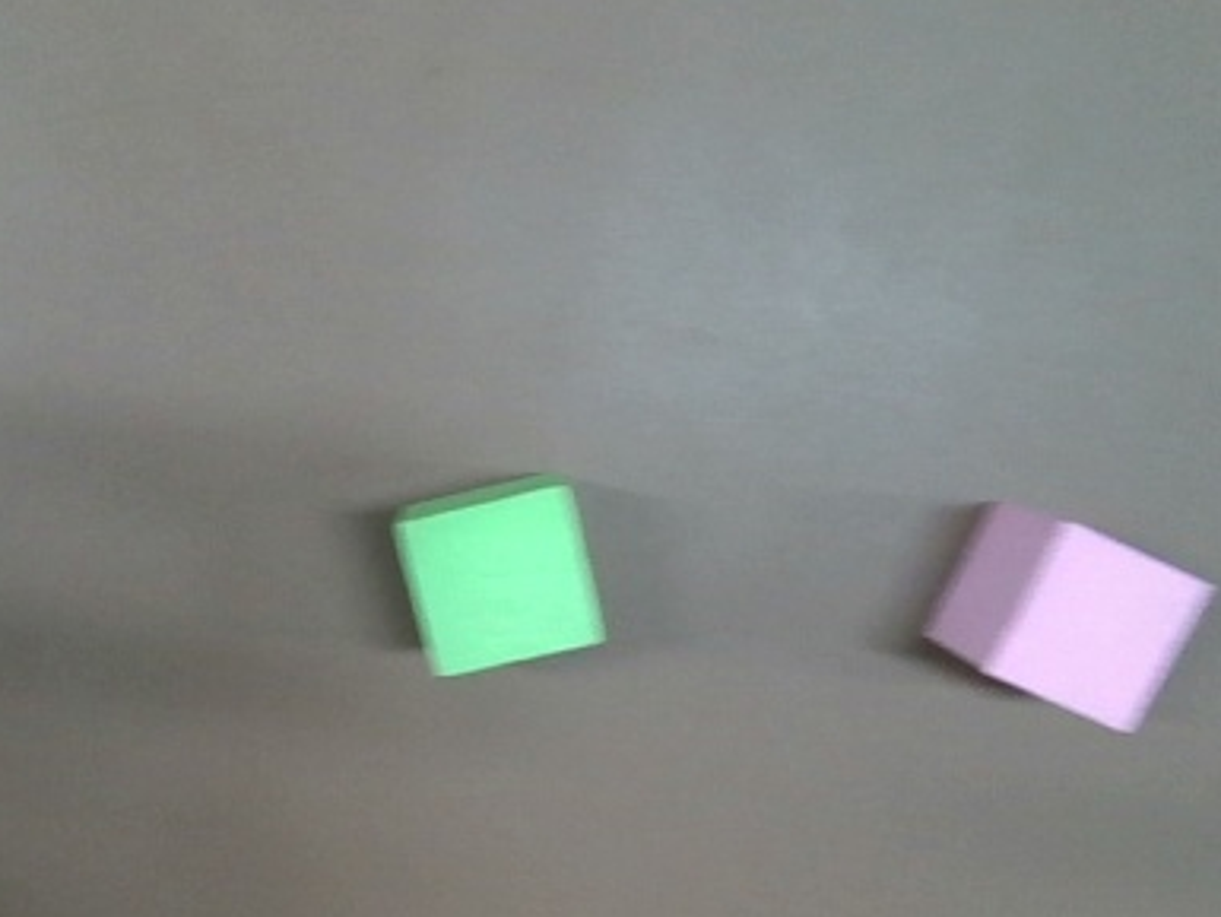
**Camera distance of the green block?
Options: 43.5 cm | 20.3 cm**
43.5 cm

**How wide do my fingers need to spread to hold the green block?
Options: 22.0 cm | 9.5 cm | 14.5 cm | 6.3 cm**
6.3 cm

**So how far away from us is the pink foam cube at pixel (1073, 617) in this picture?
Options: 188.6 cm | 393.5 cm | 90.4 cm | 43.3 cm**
43.3 cm

